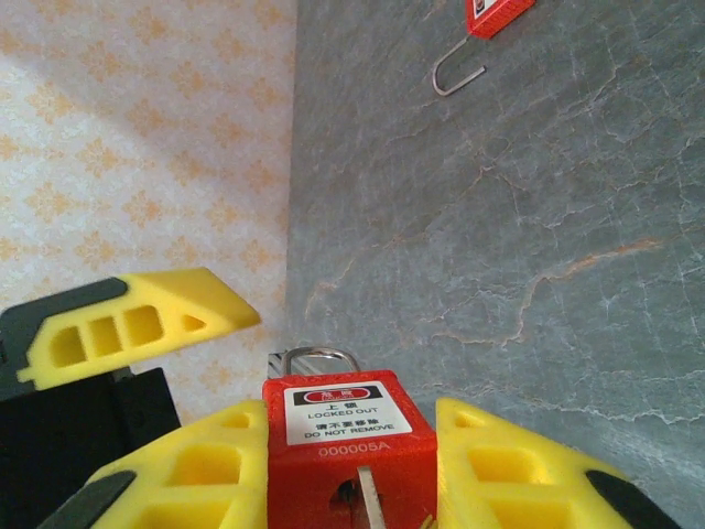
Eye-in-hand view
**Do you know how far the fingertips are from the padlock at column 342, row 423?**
14 millimeters

